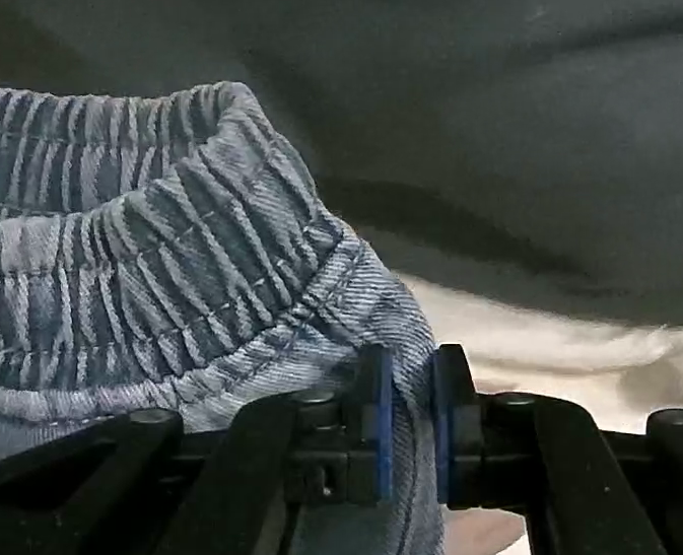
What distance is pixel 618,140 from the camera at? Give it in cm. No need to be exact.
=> 20
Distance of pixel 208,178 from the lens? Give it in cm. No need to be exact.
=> 12
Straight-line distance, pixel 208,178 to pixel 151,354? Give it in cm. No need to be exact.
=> 3
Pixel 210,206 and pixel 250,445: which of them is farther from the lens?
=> pixel 210,206
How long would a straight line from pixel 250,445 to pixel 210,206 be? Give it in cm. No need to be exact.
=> 5
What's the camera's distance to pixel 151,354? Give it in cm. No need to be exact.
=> 13
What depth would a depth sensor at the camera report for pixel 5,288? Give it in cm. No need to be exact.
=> 14
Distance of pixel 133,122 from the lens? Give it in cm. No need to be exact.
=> 14
